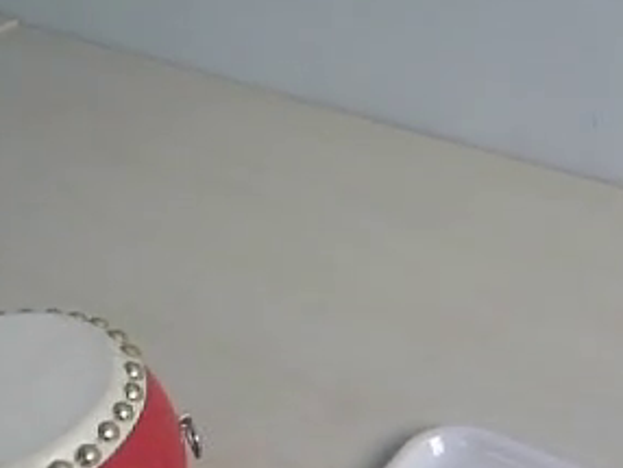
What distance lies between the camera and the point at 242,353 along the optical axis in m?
0.616

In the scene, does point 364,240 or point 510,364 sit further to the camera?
point 364,240

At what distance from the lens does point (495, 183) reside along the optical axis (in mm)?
742

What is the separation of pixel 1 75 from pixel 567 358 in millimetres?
592

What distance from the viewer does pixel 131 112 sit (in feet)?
2.899

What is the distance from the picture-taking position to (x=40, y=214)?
2.514 feet

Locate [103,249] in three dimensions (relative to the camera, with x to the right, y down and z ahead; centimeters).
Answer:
(-13.6, 1.1, 72.2)

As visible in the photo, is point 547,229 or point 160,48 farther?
point 160,48

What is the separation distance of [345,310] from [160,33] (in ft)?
1.325

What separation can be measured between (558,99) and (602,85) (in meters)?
0.036

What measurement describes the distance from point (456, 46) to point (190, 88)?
0.257 meters

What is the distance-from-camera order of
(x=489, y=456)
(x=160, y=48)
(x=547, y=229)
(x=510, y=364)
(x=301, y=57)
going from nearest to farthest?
(x=489, y=456) → (x=510, y=364) → (x=547, y=229) → (x=301, y=57) → (x=160, y=48)

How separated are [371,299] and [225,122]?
0.265 meters

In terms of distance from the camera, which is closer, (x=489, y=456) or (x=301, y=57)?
(x=489, y=456)

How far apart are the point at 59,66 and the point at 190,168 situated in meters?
0.233

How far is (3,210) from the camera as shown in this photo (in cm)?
77.4

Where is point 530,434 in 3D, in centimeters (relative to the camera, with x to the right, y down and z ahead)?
(11.2, 10.3, 53.8)

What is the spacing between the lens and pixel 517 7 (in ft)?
2.313

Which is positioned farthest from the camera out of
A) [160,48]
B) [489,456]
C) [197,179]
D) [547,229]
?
[160,48]

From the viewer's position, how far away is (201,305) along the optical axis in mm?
659

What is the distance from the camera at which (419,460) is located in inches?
20.53

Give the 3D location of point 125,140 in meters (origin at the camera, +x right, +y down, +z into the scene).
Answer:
(-0.142, -0.071, 0.846)

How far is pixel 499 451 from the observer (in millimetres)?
524
